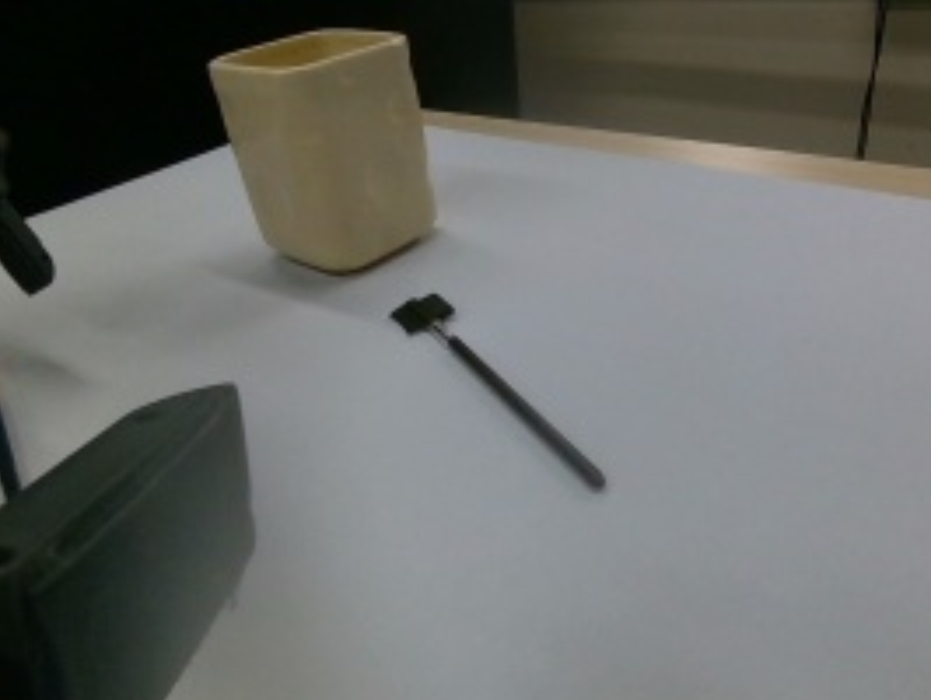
Q: Planning a pinch grasp on the cream square cup: how wide is it? Answer in a sentence.
A: The cream square cup is roughly 3.8 inches across.
